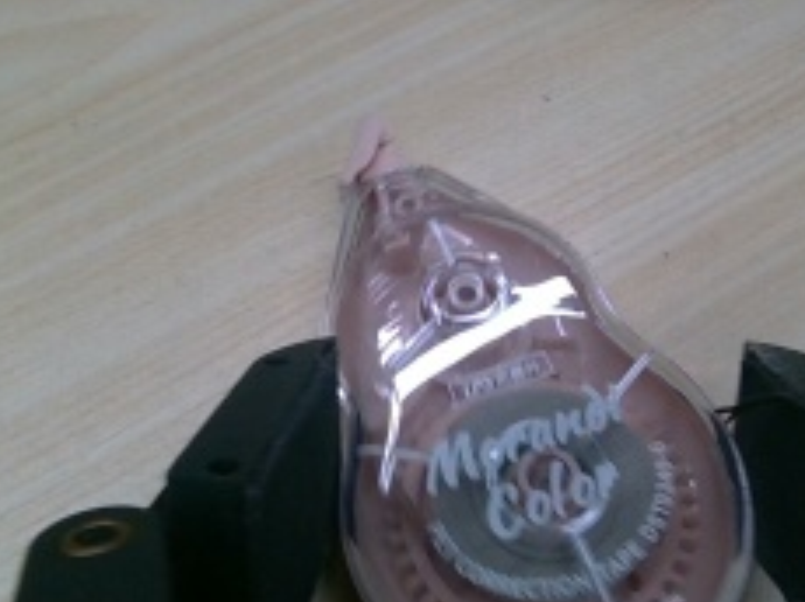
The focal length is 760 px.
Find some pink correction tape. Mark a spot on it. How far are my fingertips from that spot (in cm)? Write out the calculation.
Where the fingertips would meet: pixel (541, 411), depth: about 11.4 cm
Pink correction tape: pixel (544, 509), depth: about 8.1 cm
Ahead = object depth - fingertip depth = 8.1 - 11.4 = -3.3 cm
Right of the fingertips: about -0.2 cm
Down from the fingertips: about 0.8 cm
Distance = sqrt(ahead^2 + right^2 + down^2) = sqrt((-3.3)^2 + (-0.2)^2 + 0.8^2) = 3.4 cm
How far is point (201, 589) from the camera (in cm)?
6.7
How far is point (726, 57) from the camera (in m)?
0.15
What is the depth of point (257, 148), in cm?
13.9
